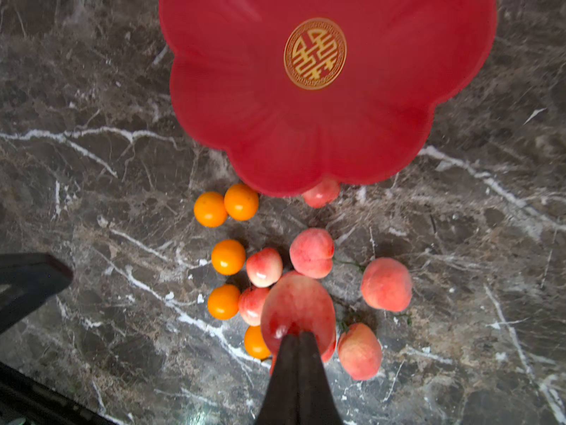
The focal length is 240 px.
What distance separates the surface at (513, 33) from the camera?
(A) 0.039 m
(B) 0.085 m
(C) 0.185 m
C
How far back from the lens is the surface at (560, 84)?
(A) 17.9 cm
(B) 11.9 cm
A
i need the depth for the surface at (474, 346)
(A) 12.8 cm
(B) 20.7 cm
B
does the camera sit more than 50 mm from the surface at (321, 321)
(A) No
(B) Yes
B
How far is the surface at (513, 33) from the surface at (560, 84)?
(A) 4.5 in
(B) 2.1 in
B
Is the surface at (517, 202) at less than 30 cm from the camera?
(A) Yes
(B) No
A
